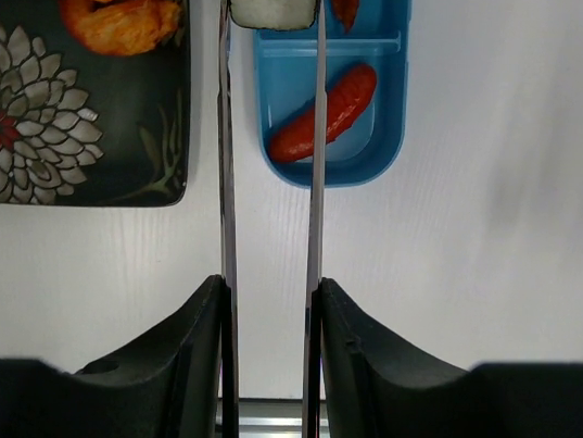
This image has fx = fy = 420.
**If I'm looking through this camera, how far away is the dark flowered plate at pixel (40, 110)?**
0.296 m

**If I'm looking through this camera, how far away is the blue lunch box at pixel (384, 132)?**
0.320 m

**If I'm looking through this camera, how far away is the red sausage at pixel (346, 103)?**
0.300 m

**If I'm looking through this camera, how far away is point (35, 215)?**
0.328 m

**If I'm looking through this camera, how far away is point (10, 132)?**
0.297 m

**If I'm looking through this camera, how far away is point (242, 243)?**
0.356 m

